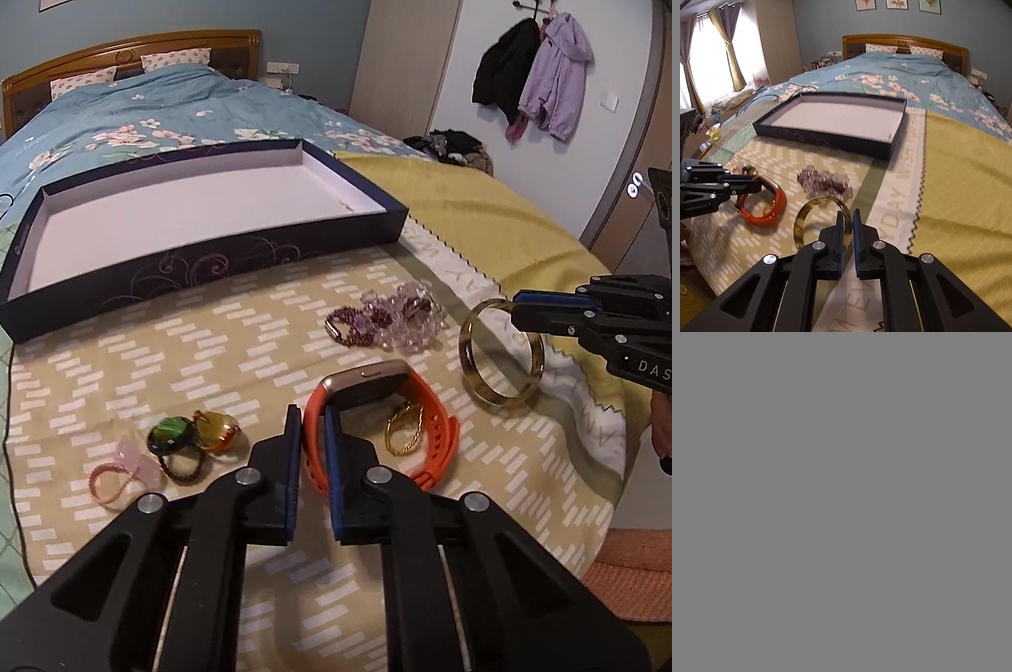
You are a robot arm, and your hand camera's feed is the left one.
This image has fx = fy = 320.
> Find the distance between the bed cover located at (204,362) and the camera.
14.8 cm
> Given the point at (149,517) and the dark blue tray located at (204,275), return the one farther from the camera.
the dark blue tray located at (204,275)
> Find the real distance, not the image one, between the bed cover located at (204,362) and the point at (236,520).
10.0 cm
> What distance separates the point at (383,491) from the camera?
7.4 cm
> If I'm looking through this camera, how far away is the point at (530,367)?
19.2 cm
